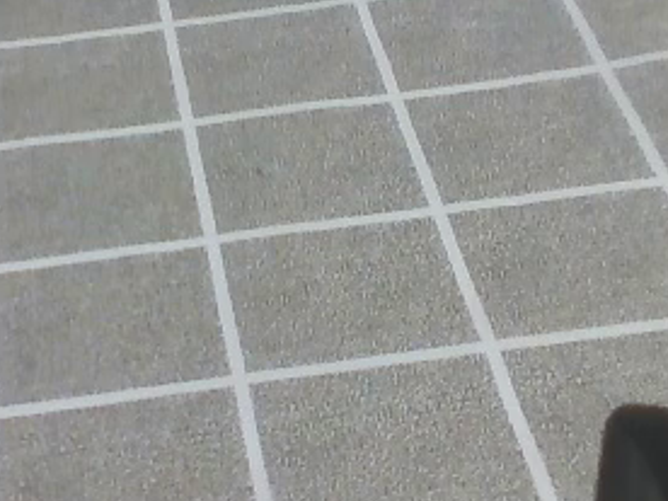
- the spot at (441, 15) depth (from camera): 14 inches
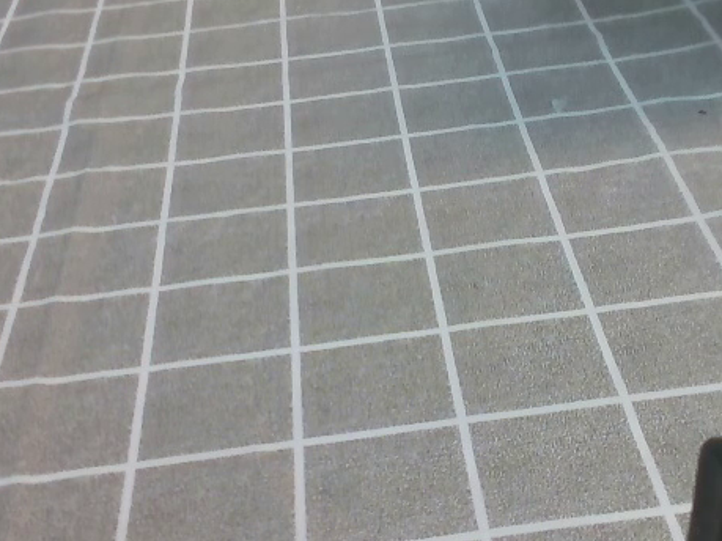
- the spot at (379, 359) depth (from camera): 12 inches
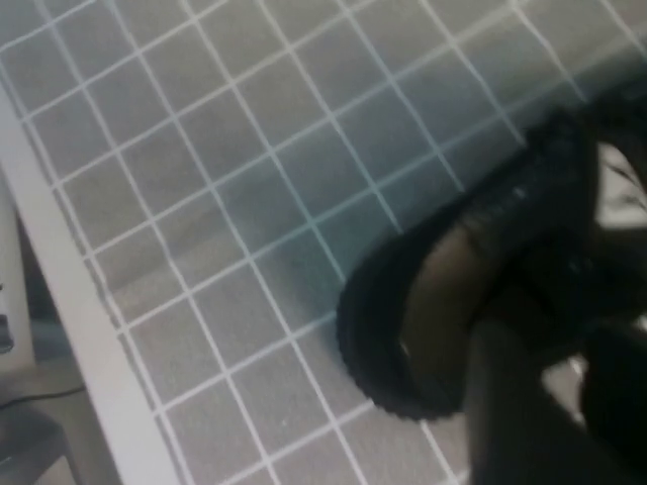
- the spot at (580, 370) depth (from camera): 4 inches
